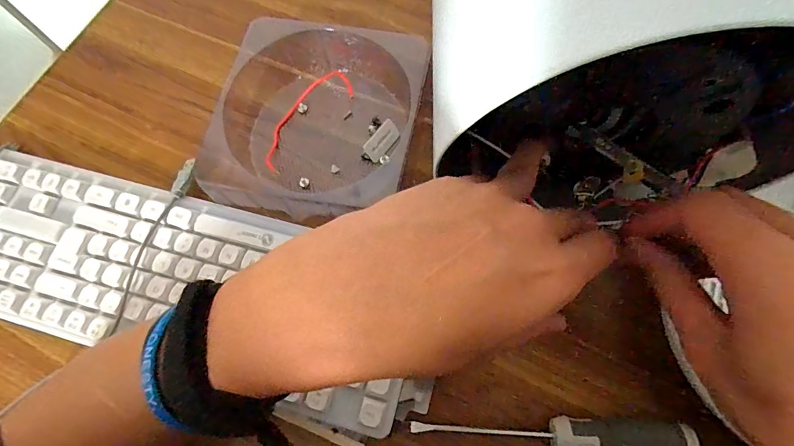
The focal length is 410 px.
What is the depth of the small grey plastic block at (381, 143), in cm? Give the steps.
Endpoints: (394, 123), (364, 158)
Real size ≈ 4.0 cm
Size in the image = √((394 − 364)² + (158 − 123)²) = 46 px
Depth = focal length × real size / size in the image = 410 × 4.0 / 46 = 35.7 cm
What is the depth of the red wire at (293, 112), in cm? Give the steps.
Endpoints: (264, 160), (348, 79)
Real size ≈ 10.6 cm
Size in the image = √((348 − 264)² + (160 − 79)²) = 117 px
Depth = focal length × real size / size in the image = 410 × 10.6 / 117 = 37.1 cm
